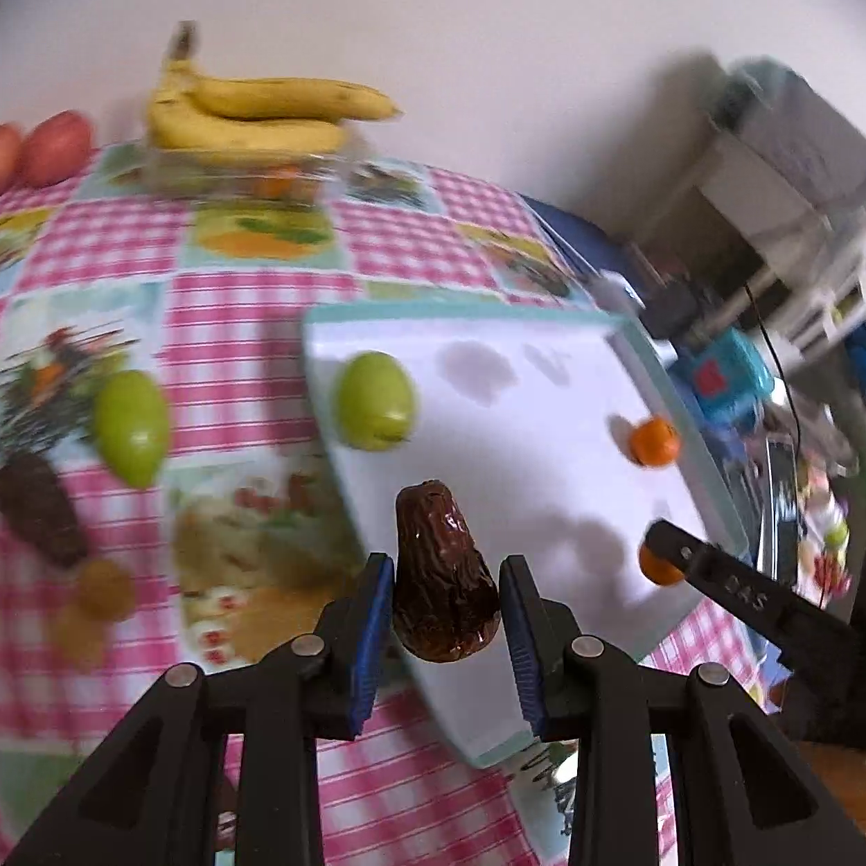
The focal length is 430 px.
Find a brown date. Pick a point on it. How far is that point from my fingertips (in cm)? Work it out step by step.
Where the fingertips would meet: at (440, 563), depth ≈ 13.1 cm
Brown date: at (445, 585), depth ≈ 11.1 cm
Forward = object depth - fingertip depth = 11.1 - 13.1 = -2.0 cm
Right of the fingertips ≈ 0.2 cm
Down from the fingertips ≈ 0.1 cm
Total distance = √(forward² + right² + down²) = √((-2.0)² + 0.2² + 0.1²) = 2.0 cm
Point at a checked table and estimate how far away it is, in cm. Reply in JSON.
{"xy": [226, 298], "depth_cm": 21.7}
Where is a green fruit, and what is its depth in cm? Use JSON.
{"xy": [130, 427], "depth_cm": 13.9}
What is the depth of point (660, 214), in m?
0.54
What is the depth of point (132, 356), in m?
0.18
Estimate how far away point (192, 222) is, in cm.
23.5
